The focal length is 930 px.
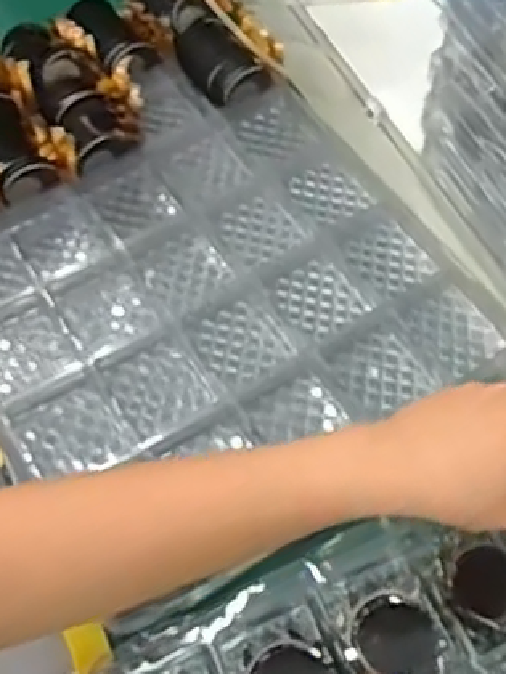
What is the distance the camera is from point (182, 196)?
0.676 m

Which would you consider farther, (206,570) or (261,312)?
(261,312)

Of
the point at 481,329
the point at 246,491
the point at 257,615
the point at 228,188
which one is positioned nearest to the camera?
the point at 246,491

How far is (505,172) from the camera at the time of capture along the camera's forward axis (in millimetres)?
565

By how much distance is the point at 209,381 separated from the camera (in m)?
0.583

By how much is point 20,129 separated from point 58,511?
0.352 m

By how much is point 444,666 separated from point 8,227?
39.9 centimetres

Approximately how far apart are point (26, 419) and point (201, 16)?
34.2 cm

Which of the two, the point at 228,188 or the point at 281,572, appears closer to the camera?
the point at 281,572

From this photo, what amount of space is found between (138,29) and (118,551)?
1.529 ft

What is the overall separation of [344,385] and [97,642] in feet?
0.681

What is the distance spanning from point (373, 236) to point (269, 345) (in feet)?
0.364

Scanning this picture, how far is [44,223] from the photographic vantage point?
0.657 meters

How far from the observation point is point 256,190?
65.9 cm

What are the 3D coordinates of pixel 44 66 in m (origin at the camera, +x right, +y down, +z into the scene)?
(-0.150, -0.196, 0.678)

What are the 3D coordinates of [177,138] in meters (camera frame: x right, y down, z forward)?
(-0.055, -0.146, 0.682)

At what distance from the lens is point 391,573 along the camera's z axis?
50.6 centimetres

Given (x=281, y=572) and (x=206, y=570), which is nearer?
(x=206, y=570)

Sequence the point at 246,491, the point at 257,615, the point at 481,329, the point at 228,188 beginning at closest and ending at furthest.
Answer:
the point at 246,491 < the point at 257,615 < the point at 481,329 < the point at 228,188

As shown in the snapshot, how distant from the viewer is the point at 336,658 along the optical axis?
48.0 centimetres

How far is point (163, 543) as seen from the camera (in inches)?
16.56

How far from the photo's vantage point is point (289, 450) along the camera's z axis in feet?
1.413

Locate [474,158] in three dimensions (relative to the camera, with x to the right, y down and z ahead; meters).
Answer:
(0.142, -0.115, 0.581)
